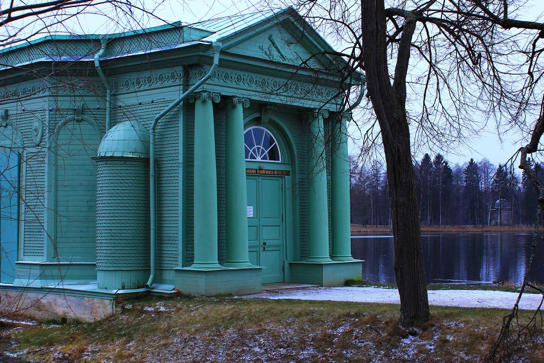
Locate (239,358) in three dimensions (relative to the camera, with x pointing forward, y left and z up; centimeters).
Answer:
(1064, 49, -270)

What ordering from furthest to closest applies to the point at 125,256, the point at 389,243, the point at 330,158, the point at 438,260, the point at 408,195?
the point at 389,243
the point at 438,260
the point at 330,158
the point at 125,256
the point at 408,195

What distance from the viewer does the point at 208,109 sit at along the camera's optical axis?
585 inches

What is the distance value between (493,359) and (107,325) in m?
8.14

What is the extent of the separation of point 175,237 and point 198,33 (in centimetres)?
451

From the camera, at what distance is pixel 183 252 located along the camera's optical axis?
14.8m

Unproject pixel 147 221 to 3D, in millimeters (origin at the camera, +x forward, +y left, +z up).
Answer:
(15025, 2698, -873)

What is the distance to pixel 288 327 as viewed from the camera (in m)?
11.3

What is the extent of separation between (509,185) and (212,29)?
888 cm

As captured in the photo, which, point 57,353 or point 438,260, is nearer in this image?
point 57,353

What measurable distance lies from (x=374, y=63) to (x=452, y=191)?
2878 inches

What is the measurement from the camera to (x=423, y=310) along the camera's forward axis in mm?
9982

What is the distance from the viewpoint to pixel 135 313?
44.9 feet

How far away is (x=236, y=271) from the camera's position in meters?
15.0

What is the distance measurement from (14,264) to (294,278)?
6.73 metres

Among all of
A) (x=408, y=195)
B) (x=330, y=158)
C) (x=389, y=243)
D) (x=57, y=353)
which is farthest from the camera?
(x=389, y=243)

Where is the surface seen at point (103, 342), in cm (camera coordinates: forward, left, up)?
(1259, 305, -291)

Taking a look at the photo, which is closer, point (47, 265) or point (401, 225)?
point (401, 225)

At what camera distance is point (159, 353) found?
453 inches

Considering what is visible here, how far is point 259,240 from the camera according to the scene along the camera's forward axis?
1675 centimetres

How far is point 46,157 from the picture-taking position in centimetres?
1556

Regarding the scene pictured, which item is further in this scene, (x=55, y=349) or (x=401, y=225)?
(x=55, y=349)

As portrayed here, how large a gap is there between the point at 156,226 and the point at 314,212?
405 centimetres
